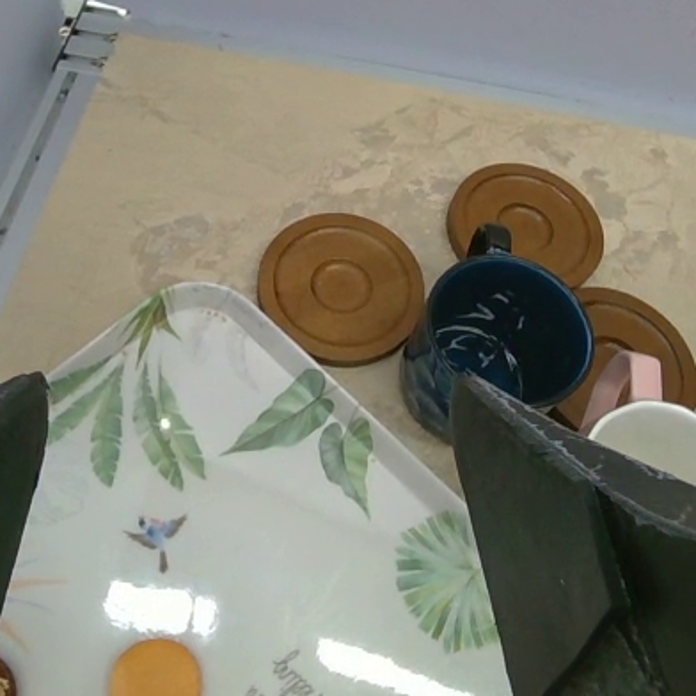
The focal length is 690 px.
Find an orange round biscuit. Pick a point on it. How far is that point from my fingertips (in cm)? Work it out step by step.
Where the fingertips would meet: pixel (246, 390), depth ≈ 14.8 cm
Orange round biscuit: pixel (157, 668), depth ≈ 33.6 cm
Forward = object depth − fingertip depth = 33.6 − 14.8 = 18.8 cm
Right of the fingertips ≈ -5.4 cm
Down from the fingertips ≈ 16.8 cm
Straight-line distance = √(forward² + right² + down²) = √(18.8² + (-5.4)² + 16.8²) = 25.8 cm
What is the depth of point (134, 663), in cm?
33.6
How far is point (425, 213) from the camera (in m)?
0.497
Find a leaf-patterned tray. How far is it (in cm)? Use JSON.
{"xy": [228, 510], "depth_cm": 38.1}
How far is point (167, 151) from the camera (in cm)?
50.9
